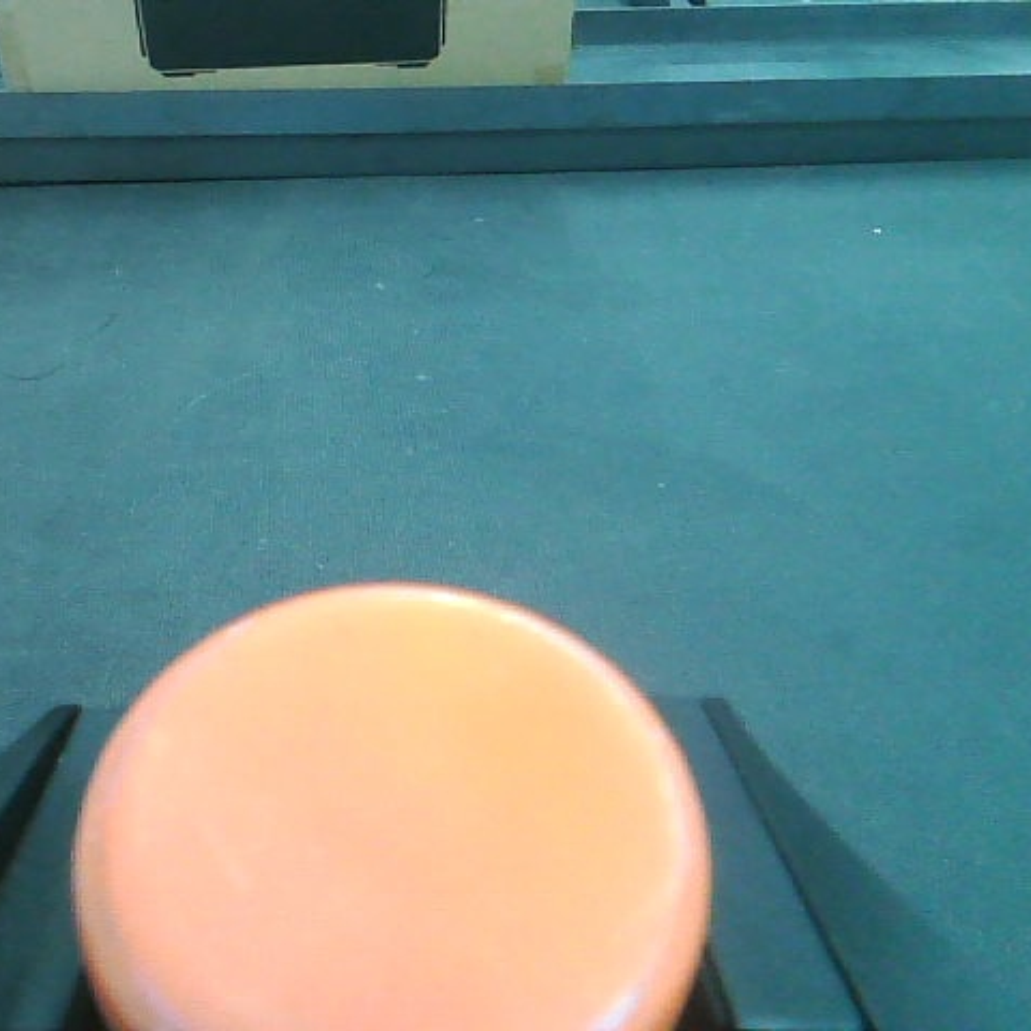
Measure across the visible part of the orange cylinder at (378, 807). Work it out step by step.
Physical span ≈ 4.9 cm
Edges: (84, 807), (701, 807)
Span in the image = 701 - 84 = 617 px
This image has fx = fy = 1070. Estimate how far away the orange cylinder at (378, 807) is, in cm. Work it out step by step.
Distance from the camera = focal length * physical span / span in the image = 1070 * 4.9 / 617 = 8.5 cm
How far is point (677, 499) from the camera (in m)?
0.609
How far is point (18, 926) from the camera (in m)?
0.087
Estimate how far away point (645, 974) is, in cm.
7.1
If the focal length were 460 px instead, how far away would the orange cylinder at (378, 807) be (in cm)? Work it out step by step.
Distance from the camera = focal length * physical span / span in the image = 460 * 4.9 / 617 = 3.7 cm
